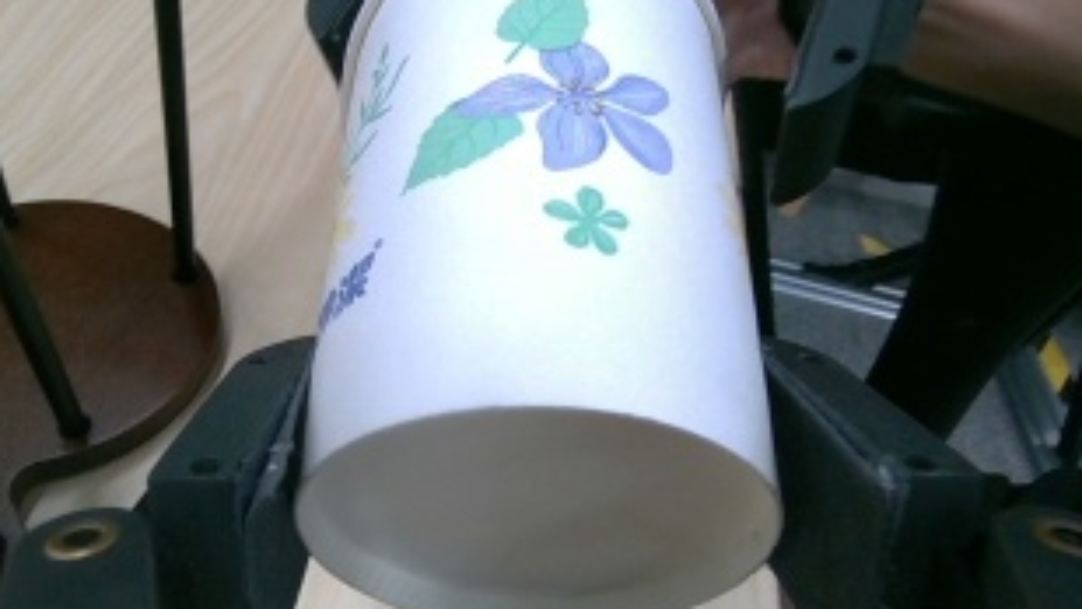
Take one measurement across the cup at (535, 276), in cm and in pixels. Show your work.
Real span ≈ 4.4 cm
Edge pixels: (330, 276), (747, 276)
Span in the image = 747 - 330 = 417 px
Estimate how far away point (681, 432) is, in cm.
6.2
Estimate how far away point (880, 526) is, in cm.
6.1
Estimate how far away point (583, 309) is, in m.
0.065
